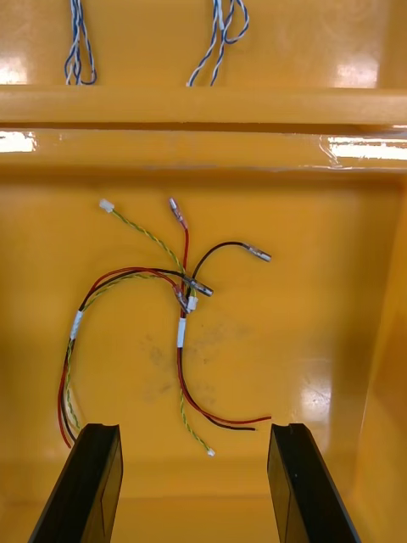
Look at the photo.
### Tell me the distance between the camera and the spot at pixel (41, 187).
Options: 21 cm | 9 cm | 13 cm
21 cm

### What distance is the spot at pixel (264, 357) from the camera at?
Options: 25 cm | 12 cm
25 cm

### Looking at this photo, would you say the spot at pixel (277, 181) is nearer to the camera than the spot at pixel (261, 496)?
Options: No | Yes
Yes

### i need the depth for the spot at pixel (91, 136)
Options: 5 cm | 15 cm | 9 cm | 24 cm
15 cm

